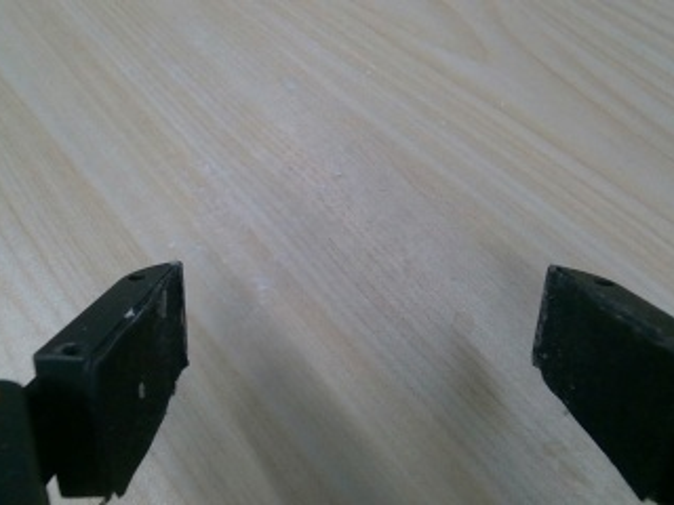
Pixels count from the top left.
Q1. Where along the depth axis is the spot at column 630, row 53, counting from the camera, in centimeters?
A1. approx. 16.2 cm

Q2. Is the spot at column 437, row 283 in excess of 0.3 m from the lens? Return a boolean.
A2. false

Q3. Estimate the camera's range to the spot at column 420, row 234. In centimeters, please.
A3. approx. 13.3 cm

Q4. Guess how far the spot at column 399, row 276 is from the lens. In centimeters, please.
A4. approx. 12.8 cm

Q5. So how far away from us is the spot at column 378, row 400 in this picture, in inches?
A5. approx. 4.6 in

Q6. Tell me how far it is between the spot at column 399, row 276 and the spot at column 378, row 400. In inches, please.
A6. approx. 1.3 in

